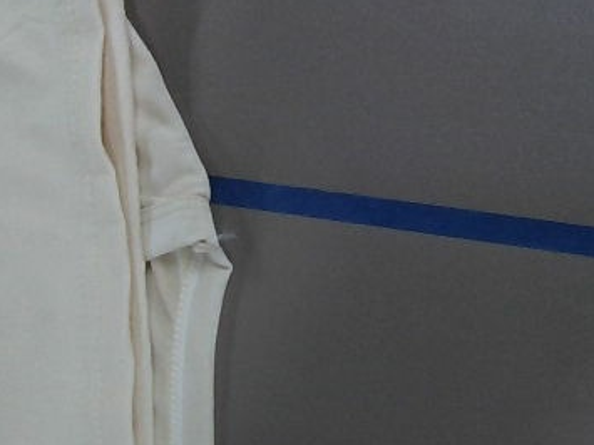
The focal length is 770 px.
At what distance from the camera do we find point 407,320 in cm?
26.3

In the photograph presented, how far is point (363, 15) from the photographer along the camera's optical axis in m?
0.27

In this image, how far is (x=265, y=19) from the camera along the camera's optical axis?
0.901 ft

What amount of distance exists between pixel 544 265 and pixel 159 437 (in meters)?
0.15

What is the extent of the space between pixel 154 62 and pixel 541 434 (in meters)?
0.18

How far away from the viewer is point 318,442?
269mm

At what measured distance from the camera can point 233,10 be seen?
277mm

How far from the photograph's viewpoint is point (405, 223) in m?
0.26

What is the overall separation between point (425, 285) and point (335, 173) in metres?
0.05

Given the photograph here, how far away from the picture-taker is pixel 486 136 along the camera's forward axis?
0.26m

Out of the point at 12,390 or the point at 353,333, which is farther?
the point at 12,390

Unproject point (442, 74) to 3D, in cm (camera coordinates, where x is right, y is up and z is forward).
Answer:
(5.0, 5.1, 26.0)

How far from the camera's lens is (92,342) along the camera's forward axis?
0.28 meters

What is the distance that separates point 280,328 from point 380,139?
0.07 meters

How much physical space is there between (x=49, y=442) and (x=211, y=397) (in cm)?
6.0

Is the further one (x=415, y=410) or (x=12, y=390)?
(x=12, y=390)

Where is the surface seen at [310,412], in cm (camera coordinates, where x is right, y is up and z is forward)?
(0.5, -6.5, 27.0)

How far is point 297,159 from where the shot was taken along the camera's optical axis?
0.891 feet

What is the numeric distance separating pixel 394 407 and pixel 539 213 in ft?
0.27

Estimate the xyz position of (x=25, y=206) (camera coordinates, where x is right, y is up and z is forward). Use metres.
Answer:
(-0.096, 0.006, 0.285)
